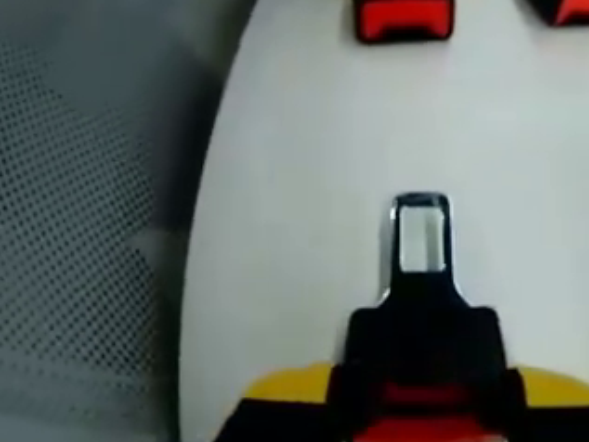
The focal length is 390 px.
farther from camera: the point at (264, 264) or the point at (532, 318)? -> point at (264, 264)
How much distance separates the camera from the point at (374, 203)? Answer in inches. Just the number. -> 6.0
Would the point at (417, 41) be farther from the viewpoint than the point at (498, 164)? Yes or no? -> Yes.
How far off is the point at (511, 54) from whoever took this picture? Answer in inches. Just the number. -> 6.4
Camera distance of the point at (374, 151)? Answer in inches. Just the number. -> 6.3
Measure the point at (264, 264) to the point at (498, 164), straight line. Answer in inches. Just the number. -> 4.1
